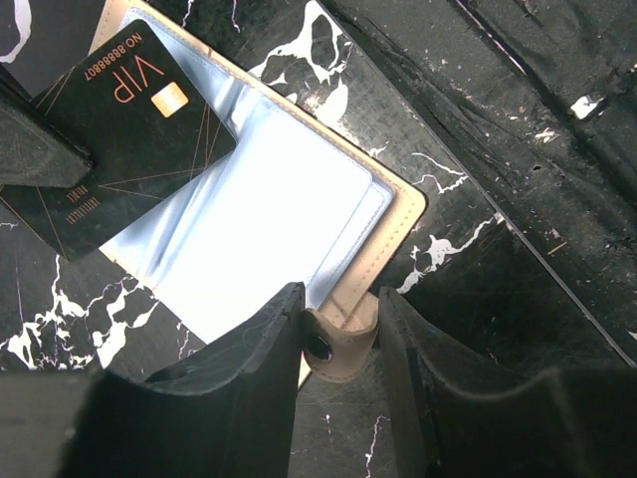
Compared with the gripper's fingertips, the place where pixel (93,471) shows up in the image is lower.
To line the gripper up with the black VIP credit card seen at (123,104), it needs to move 7.8 cm to the left.
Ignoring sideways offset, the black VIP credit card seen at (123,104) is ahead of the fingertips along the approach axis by 5.5 cm.
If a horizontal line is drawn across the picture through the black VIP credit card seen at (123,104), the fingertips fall below it.
